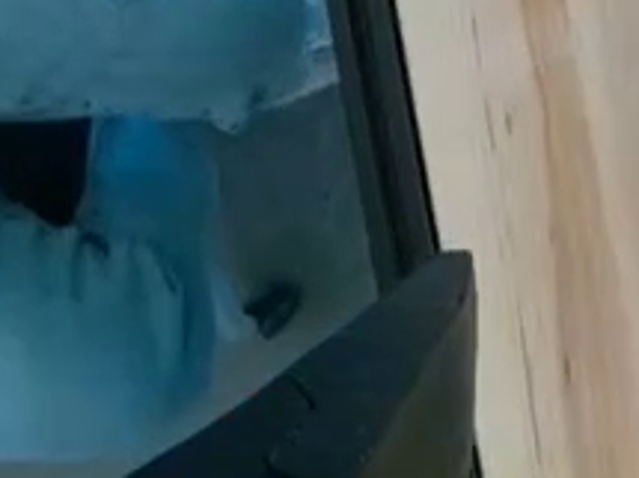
The spot at pixel (7,393) is how far from the camera? ~72.1 centimeters.
How far does the camera sit from the spot at pixel (435,443)? ~8.3 centimeters.
What is the Euclidean distance between the spot at pixel (509,206) and the spot at pixel (367,10)? ~7.4 centimeters.
Now determine: the spot at pixel (283,236) or the spot at pixel (631,286), which is farther from the camera? The spot at pixel (283,236).
